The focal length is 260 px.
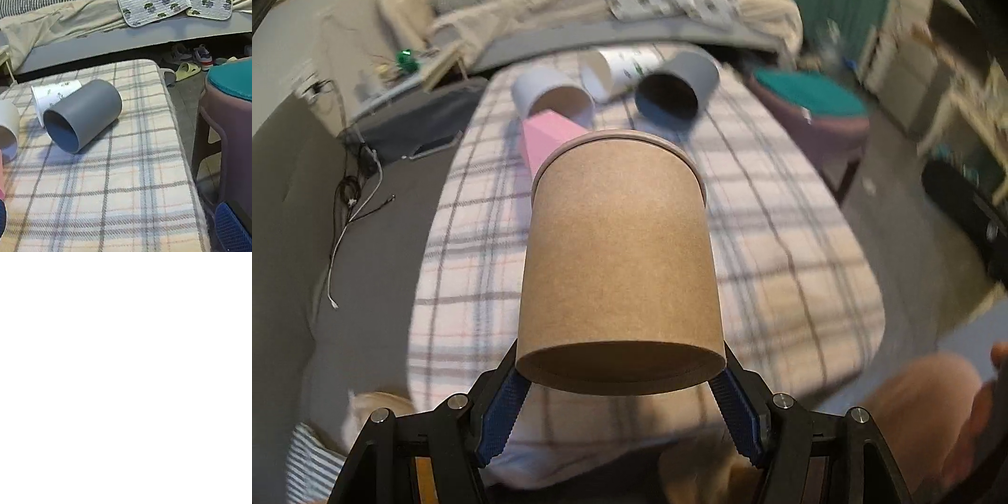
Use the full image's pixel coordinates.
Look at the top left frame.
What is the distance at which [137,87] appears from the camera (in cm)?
50.0

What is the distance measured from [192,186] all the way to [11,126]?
266 millimetres

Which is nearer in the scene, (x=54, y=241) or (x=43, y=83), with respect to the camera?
(x=54, y=241)

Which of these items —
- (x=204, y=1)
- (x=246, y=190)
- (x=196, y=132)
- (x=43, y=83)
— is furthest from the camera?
(x=204, y=1)

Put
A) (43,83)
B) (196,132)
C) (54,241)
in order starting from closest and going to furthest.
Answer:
(54,241), (43,83), (196,132)

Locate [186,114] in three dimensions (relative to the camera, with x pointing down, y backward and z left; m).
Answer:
(-0.056, -1.308, -0.302)

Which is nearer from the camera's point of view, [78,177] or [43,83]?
[78,177]

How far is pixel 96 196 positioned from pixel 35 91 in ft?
0.699

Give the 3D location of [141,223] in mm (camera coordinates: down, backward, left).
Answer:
(96, -247, -16)

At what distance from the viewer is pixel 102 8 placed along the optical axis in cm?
142.8

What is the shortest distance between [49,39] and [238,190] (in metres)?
1.350

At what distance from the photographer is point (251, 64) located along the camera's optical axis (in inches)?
23.20

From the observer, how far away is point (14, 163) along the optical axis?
36.9 centimetres

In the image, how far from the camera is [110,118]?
38.0 centimetres

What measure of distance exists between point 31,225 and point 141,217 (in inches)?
4.83

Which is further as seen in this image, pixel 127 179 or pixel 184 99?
pixel 184 99

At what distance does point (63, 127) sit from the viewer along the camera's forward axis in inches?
15.36

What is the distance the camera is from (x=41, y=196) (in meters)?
0.302

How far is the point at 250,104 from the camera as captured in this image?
0.472 metres

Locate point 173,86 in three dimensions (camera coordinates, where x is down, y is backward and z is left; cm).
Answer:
(-23.9, -158.7, -28.8)

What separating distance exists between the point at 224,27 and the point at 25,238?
61.25 inches

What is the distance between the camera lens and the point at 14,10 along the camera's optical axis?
60.71 inches

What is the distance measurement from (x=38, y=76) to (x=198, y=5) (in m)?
1.089
